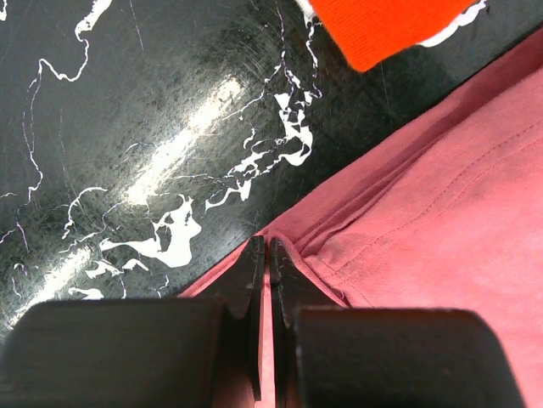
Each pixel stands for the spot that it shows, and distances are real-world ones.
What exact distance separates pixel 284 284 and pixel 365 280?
0.072 meters

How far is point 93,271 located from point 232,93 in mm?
120

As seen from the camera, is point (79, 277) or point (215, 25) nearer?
point (215, 25)

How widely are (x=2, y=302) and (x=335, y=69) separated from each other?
22.1 cm

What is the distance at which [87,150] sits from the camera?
0.155 metres

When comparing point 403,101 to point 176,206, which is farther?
point 176,206

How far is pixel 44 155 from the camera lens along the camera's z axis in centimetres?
15.9

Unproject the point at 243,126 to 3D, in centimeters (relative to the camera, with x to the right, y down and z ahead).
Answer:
(-1.3, -3.5, 14.4)

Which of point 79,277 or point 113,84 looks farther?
point 79,277

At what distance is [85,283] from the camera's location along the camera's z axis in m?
0.180

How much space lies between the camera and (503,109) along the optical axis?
0.395 ft

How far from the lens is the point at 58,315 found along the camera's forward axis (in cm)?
3.3

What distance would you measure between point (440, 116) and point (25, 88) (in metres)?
0.181

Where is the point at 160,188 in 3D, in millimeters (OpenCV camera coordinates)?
(-53, -9, 157)

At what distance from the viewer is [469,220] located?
136 mm

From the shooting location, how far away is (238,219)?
158 mm

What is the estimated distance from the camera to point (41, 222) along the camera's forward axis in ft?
0.560
